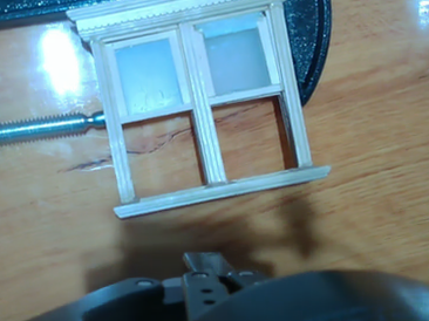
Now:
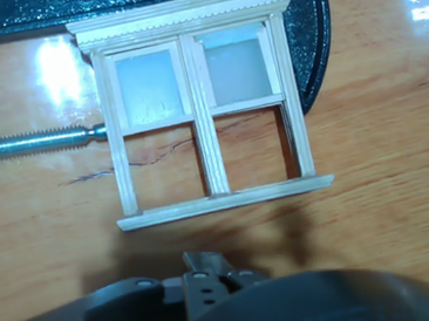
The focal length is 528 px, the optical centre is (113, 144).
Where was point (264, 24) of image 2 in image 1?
[264, 13]
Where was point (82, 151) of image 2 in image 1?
[81, 139]
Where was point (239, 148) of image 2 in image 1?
[237, 138]
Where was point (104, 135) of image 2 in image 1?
[103, 123]
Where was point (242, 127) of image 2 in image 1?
[240, 117]
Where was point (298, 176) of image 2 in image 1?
[294, 167]
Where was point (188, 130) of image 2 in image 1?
[186, 119]
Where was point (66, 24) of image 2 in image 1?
[66, 11]
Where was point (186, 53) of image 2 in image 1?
[186, 42]
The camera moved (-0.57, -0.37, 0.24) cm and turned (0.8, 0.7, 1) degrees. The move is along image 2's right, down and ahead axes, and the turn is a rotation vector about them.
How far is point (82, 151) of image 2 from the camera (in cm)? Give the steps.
Match in image 1: (81, 139)
Lens distortion: small
Without the rotation = (81, 139) rotated by (-0.8, -0.7, -1) degrees = (75, 147)
Parallax in x = 75 - 82 = -7 px, too small to triangulate
Depth by eye ≈ 39.8 cm
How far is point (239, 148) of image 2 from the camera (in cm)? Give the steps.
Match in image 1: (237, 138)
Lens distortion: small
Without the rotation = (237, 138) rotated by (-0.8, -0.7, -1) degrees = (230, 143)
Parallax in x = 230 - 239 = -9 px, too small to triangulate
Depth by eye ≈ 40.0 cm
